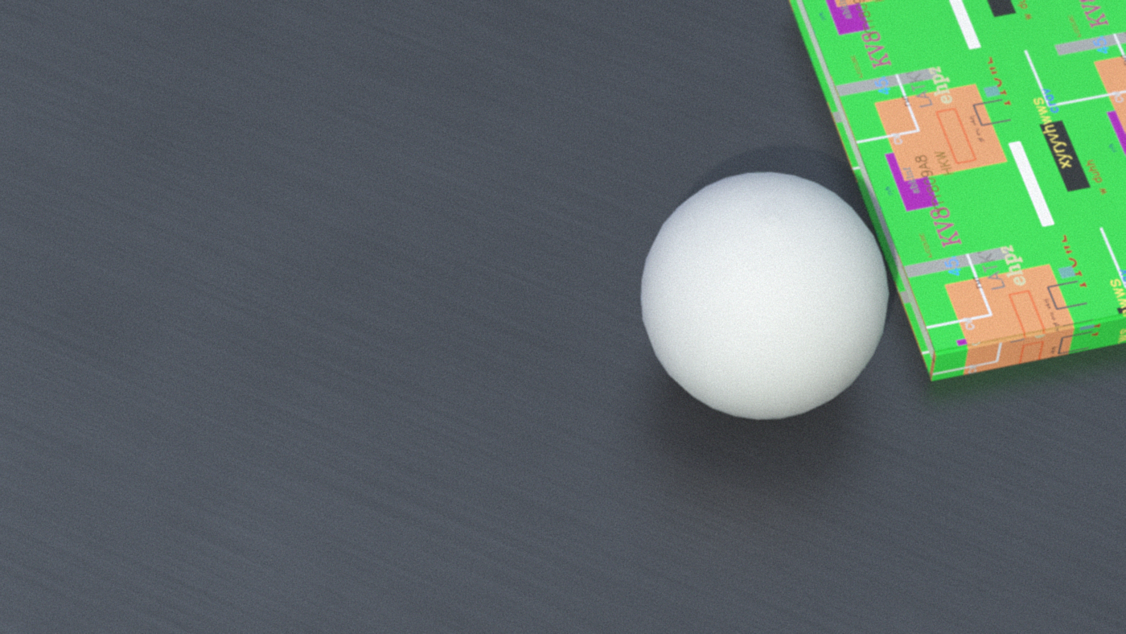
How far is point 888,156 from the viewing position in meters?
0.941

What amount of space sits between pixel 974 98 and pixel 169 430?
25.2cm

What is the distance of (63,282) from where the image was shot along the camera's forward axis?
0.929 meters

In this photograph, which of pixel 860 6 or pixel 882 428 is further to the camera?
pixel 860 6

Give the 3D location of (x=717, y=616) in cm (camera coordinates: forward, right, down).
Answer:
(86.7, 4.1, 7.9)

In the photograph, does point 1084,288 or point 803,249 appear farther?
point 1084,288

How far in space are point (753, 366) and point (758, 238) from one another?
3.4 cm

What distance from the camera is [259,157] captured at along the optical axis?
956mm

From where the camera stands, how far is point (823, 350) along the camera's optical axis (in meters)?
0.861

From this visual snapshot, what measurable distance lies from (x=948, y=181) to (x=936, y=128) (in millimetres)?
20

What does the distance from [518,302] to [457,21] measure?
0.106 m

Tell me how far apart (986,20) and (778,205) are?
14.0 cm

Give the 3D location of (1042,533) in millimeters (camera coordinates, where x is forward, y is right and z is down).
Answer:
(883, 129, 58)

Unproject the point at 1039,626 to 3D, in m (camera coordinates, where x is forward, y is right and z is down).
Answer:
(0.867, 0.126, 0.082)

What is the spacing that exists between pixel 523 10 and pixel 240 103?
0.091 meters

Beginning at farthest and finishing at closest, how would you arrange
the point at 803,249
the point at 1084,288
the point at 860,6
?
the point at 860,6 > the point at 1084,288 > the point at 803,249

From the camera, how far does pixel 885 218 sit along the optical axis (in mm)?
928

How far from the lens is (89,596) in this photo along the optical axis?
86.9 cm

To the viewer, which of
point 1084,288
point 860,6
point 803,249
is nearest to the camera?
point 803,249

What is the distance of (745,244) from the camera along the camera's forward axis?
33.74 inches

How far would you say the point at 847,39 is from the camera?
96.7cm

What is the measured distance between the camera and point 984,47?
965 mm
